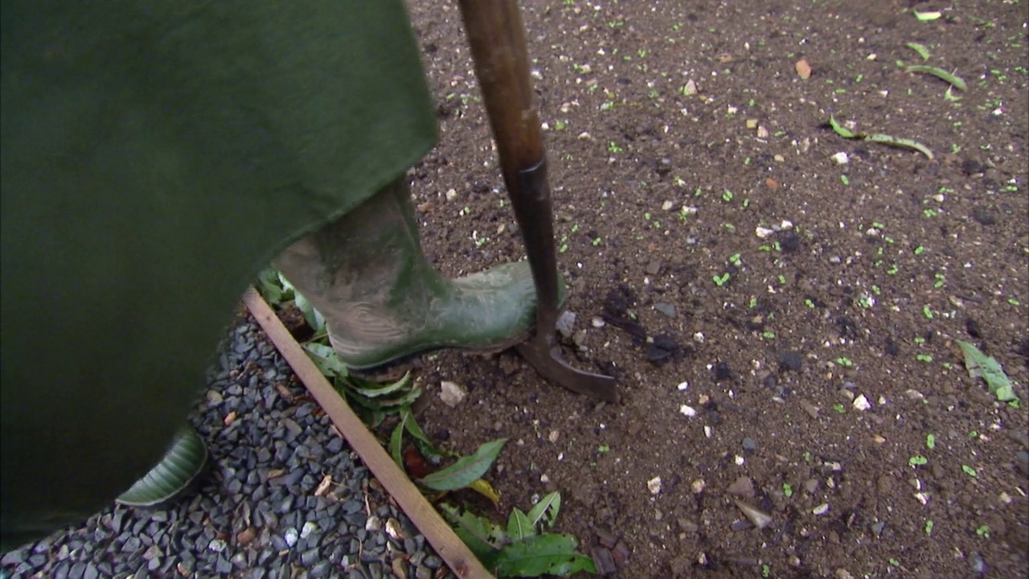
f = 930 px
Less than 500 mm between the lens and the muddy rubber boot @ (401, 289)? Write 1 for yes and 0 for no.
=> 0
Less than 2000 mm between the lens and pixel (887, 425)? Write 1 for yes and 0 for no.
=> 1
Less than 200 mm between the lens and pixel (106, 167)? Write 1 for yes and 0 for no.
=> 0
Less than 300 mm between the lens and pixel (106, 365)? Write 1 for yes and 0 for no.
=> 0
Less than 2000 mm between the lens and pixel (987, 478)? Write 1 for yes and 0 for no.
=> 1
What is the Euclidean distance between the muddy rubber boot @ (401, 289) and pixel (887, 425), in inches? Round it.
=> 23
